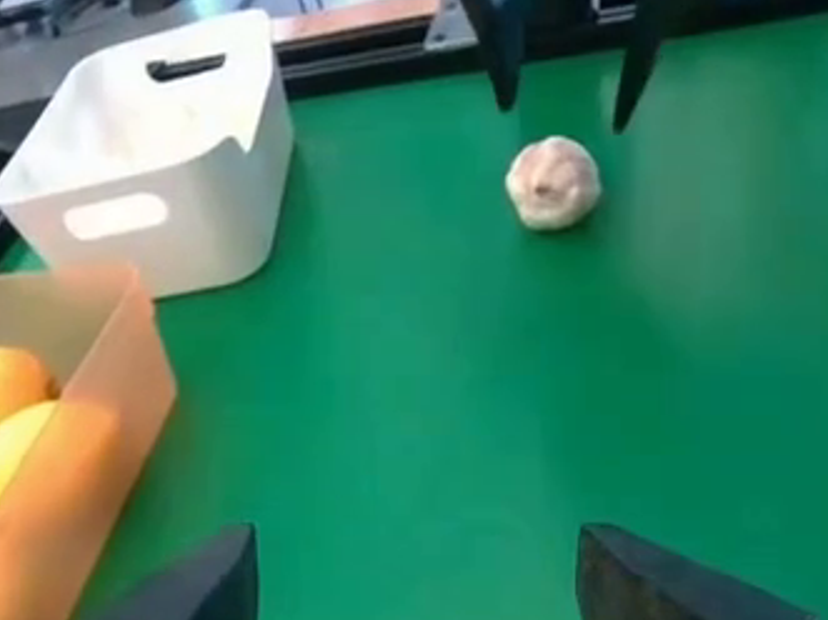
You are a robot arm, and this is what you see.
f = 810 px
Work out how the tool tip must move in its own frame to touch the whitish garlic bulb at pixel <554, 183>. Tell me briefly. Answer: About 8.8 cm right, 3.6 cm up and 31.1 cm forward.
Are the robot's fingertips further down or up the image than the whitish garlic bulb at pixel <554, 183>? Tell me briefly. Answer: The robot's fingertips are further down in the image.
